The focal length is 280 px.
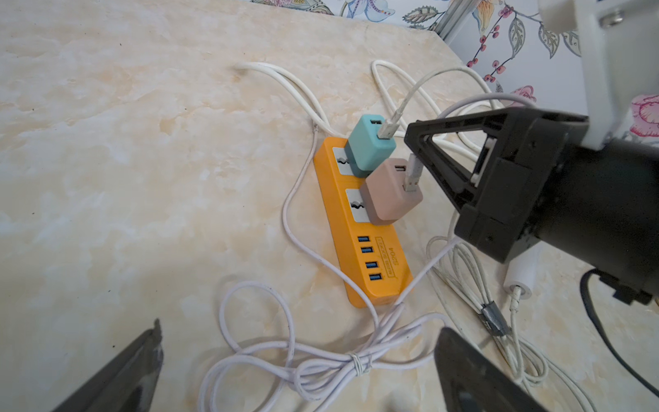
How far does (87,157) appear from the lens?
210 mm

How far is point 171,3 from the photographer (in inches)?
13.97

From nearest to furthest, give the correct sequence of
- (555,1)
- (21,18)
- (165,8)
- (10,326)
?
1. (555,1)
2. (10,326)
3. (21,18)
4. (165,8)

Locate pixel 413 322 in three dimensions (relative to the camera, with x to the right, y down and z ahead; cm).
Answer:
(7.1, 9.4, 25.9)

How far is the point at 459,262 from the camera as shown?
326 mm

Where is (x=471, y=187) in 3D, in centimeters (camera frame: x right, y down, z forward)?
(8.3, -1.1, 17.5)

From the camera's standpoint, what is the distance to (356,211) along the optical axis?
0.256 m

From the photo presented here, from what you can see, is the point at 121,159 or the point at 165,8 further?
the point at 165,8

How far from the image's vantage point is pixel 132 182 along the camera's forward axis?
0.216m

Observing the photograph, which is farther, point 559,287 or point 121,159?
point 559,287

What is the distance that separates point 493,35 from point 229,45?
62.4 centimetres

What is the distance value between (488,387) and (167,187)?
24.2 centimetres

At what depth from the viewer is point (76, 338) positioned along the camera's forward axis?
16.0 cm

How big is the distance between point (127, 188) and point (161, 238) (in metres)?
0.051

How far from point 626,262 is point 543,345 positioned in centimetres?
23.9

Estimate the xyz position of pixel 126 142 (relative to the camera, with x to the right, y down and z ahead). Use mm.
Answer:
(-184, -53, 231)

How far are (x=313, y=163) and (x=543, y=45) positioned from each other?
1.970 feet

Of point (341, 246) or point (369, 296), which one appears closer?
point (369, 296)

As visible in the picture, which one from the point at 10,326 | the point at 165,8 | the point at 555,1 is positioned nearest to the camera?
the point at 555,1

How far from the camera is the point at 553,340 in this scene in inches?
12.80

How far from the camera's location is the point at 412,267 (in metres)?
0.295

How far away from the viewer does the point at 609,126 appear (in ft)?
0.420

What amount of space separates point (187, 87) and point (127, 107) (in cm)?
6.8
